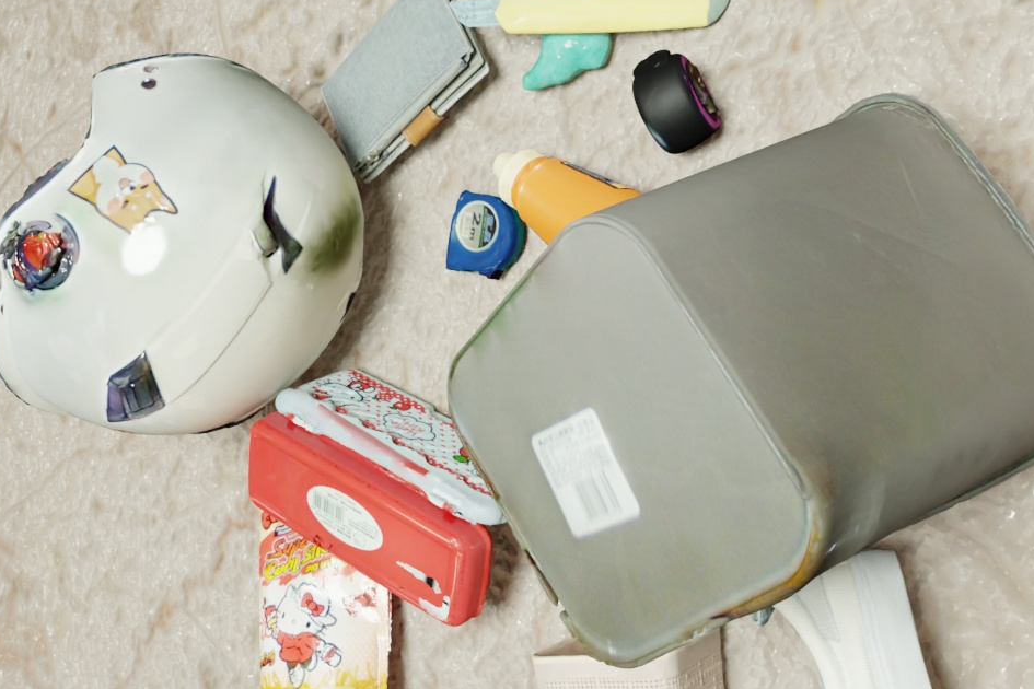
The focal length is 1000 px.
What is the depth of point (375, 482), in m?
0.636
